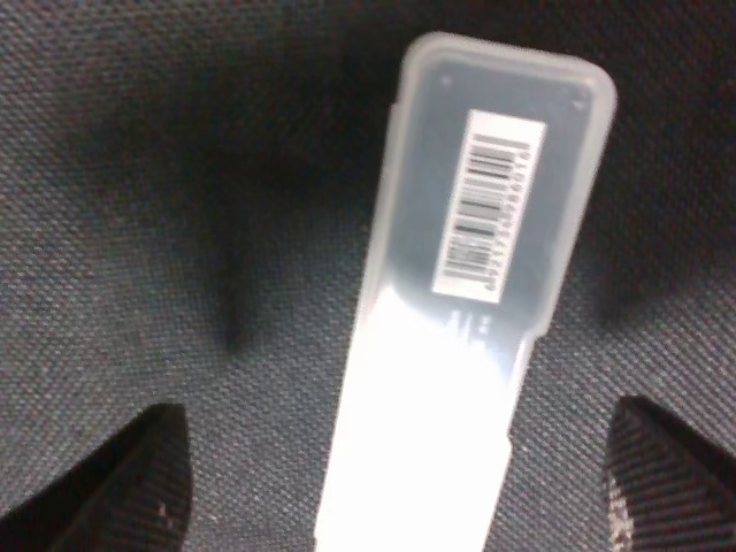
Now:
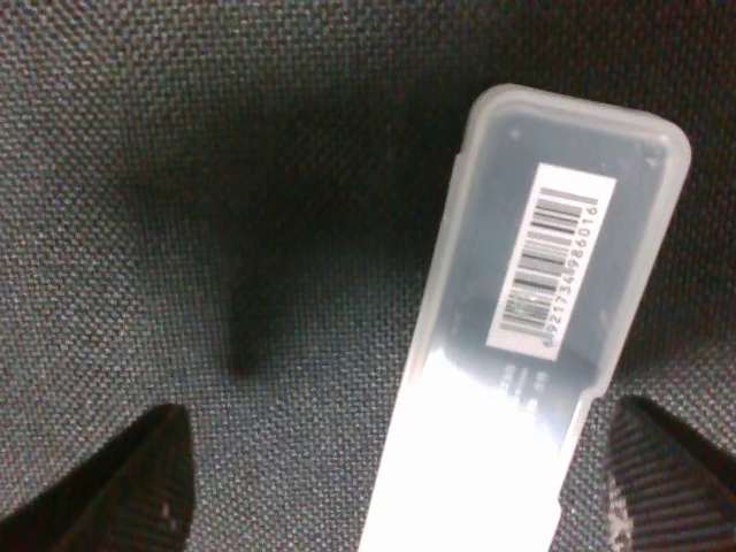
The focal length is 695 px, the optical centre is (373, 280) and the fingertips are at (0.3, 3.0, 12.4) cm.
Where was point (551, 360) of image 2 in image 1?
[494, 303]
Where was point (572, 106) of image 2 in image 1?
[499, 52]
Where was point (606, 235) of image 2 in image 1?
[539, 179]
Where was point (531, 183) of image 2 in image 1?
[465, 130]
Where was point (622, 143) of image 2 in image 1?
[550, 87]
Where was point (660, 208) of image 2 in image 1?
[589, 150]
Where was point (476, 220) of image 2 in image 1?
[414, 169]
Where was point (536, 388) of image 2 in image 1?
[481, 330]
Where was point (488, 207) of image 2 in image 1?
[424, 155]
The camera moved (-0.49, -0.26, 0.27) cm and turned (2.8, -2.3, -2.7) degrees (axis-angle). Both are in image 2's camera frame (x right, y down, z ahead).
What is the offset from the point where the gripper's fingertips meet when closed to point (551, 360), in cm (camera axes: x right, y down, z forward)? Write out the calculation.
Same point in image 1: (494, 303)
Lens distortion: small
Corrected for the turn = (494, 303) rotated by (-2.8, 2.3, 2.7) degrees = (521, 344)
Parallax in x = 521 - 551 = -30 px
Pixels from centre = 521 - 373 = 148 px
Depth = (focal length * move right - pixels from centre * move ahead) / parallax = (695 * (-0.49) - 148 * 0.27) / (-30) = (-340.55 - 39.96) / (-30) = -380.51 / (-30) = 12.7 cm
Right of the camera = (x - centre x) * depth / focal length = (551 - 373) * 12.7 / 695 = 3.3 cm
Down from the camera = (y - centre y) * depth / focal length = (360 - 280) * 12.7 / 695 = 1.5 cm
Offset = (right, down, depth) - fingertips = (3.3, 1.5, 12.7) - (0.3, 3.0, 12.4) = (3.0, -1.5, 0.3) cm
Between the fingers? maybe
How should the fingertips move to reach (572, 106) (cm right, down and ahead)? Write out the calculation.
Same point in image 1: (499, 52)
Lens distortion: small
Corrected for the turn = (499, 52) rotated by (-2.8, 2.3, 2.7) degrees = (536, 94)
Parallax in x = 536 - 572 = -36 px
Pixels from centre = 536 - 373 = 163 px
Depth = (focal length * move right - pixels from centre * move ahead) / parallax = (695 * (-0.49) - 163 * 0.27) / (-36) = (-340.55 - 44.01) / (-36) = -384.56 / (-36) = 10.7 cm
Right of the camera = (x - centre x) * depth / focal length = (572 - 373) * 10.7 / 695 = 3.1 cm
Down from the camera = (y - centre y) * depth / focal length = (106 - 280) * 10.7 / 695 = -2.7 cm
Offset = (right, down, depth) - fingertips = (3.1, -2.7, 10.7) - (0.3, 3.0, 12.4) = (2.8, -5.7, -1.7) cm
Between the fingers? no
